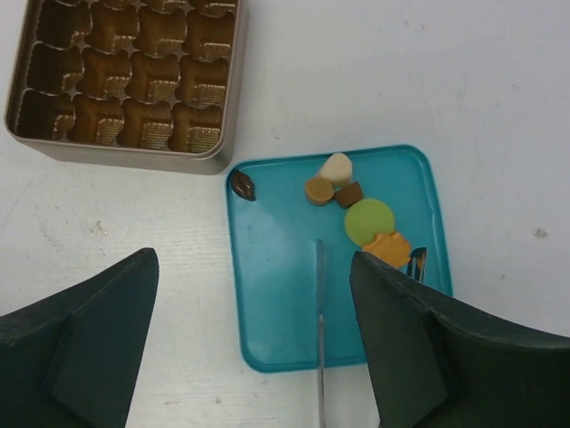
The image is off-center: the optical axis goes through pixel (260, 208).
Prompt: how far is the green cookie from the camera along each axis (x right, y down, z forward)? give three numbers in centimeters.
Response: (9.5, 0.9, 34.6)

